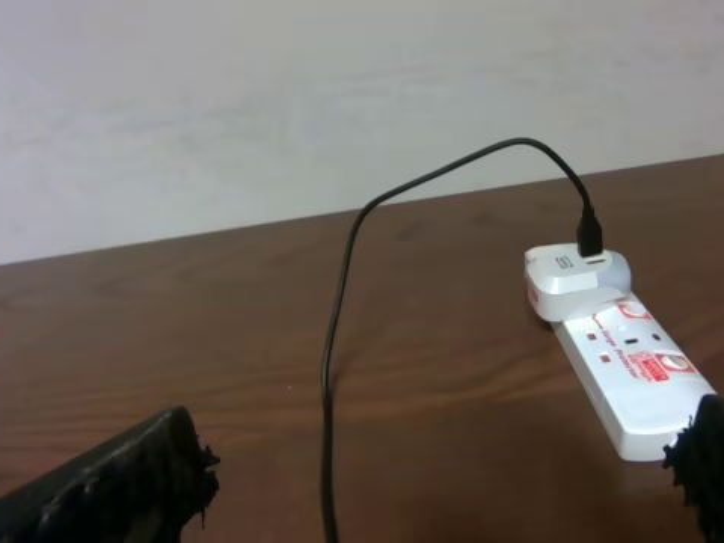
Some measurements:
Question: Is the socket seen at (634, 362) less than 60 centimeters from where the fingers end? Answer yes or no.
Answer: yes

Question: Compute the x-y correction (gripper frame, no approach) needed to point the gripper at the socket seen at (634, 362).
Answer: 12.1 centimeters right, 10.4 centimeters down

